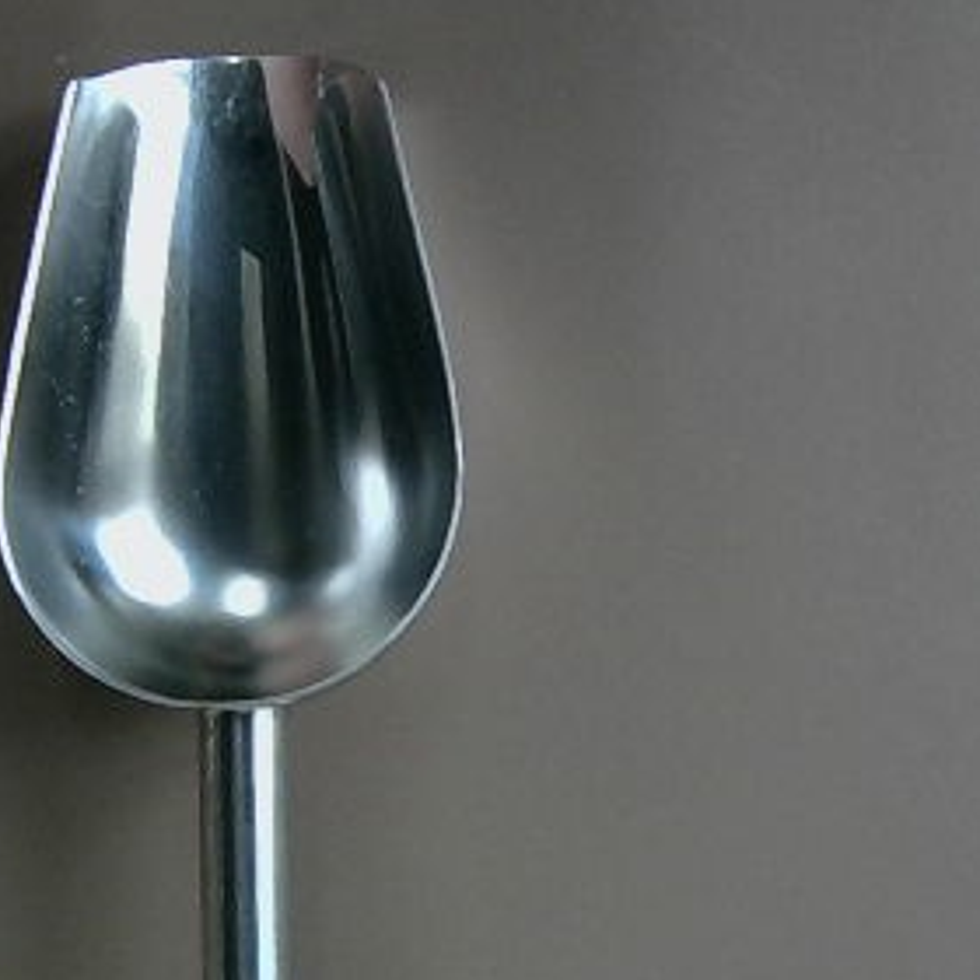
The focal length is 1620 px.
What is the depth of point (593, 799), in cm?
38.1
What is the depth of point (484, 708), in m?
0.380
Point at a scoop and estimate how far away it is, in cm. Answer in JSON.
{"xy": [225, 428], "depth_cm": 36.1}
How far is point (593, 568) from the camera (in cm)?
37.7
